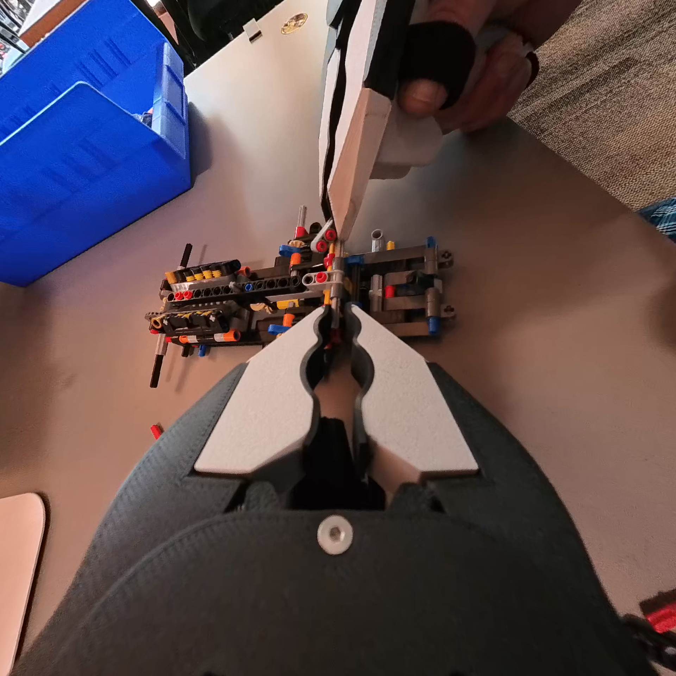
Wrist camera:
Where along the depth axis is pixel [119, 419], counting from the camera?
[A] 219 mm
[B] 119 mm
A
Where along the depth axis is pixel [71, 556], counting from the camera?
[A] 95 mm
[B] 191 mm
B
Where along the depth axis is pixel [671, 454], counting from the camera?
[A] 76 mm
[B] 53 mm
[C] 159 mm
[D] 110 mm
D
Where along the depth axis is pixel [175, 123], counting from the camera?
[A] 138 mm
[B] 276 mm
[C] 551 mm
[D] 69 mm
B
